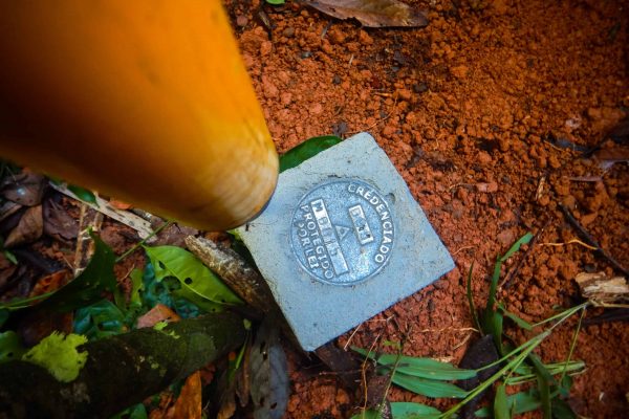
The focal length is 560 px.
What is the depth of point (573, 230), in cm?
34.4
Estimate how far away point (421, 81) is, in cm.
37.5
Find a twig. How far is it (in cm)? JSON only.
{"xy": [112, 213], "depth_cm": 35.5}
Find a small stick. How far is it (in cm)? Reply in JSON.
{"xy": [234, 272], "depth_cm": 31.8}
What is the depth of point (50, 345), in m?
0.18
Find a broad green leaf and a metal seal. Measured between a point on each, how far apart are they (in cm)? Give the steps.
Broad green leaf: at (419, 367), depth ≈ 31.6 cm
Metal seal: at (343, 232), depth ≈ 30.8 cm
Difference in the image plane ≈ 8.8 cm
Depth difference = 31.6 - 30.8 = 0.8 cm
Distance = √(difference in the image plane² + depth difference²) = √(8.8² + 0.8²) = 8.8 cm
